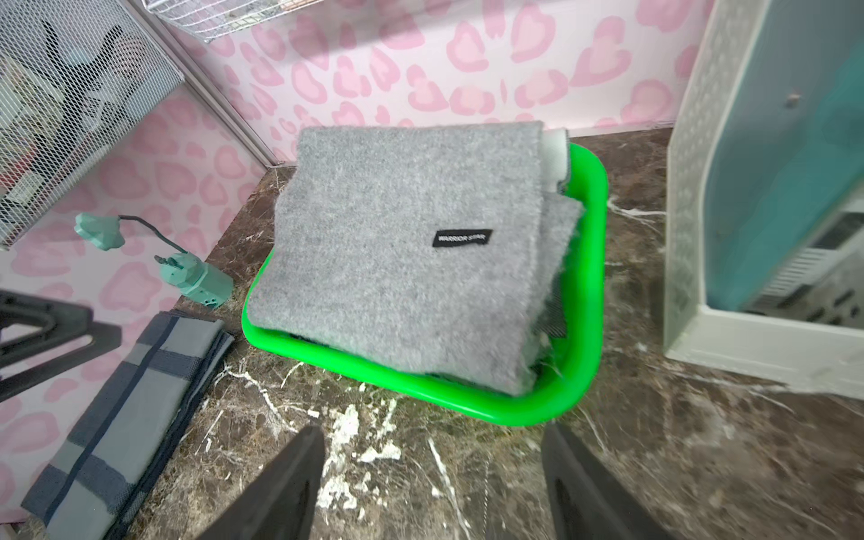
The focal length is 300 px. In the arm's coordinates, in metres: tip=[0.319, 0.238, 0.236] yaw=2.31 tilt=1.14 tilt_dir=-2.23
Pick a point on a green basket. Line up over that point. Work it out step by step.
Green basket: pixel (562, 383)
Where the gripper would land: (520, 491)
Gap right in the image ≈ 0.049 m
Gap up in the image ≈ 0.052 m
Image right, in the arm's axes = (cos(yaw), sin(yaw)) = (cos(2.31), sin(2.31)) = (-0.674, 0.739)
Image up, in the arm's axes = (-sin(yaw), cos(yaw)) = (-0.739, -0.674)
Move = gap right * image right + gap up * image up = 0.049 * (-0.674, 0.739) + 0.052 * (-0.739, -0.674) = (-0.071, 0.001) m
Goal = tip + move = (0.319, 0.238) + (-0.071, 0.001) = (0.248, 0.239) m
Distance to move = sqrt((-0.071)^2 + 0.001^2) = 0.071 m
Lined up already (within 0.02 m)? 0.071 >= 0.02, so no
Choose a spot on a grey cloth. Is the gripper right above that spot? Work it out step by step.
Grey cloth: pixel (421, 308)
Where the gripper would land: (520, 491)
Gap right in the image ≈ -0.042 m
Gap up in the image ≈ 0.105 m
Image right, in the arm's axes = (cos(yaw), sin(yaw)) = (cos(2.31), sin(2.31)) = (-0.674, 0.739)
Image up, in the arm's axes = (-sin(yaw), cos(yaw)) = (-0.739, -0.674)
Move = gap right * image right + gap up * image up = -0.042 * (-0.674, 0.739) + 0.105 * (-0.739, -0.674) = (-0.049, -0.102) m
Goal = tip + move = (0.319, 0.238) + (-0.049, -0.102) = (0.270, 0.136) m
Distance to move = sqrt((-0.049)^2 + (-0.102)^2) = 0.113 m
Lined up (within 0.02 m)? 0.113 >= 0.02, so no
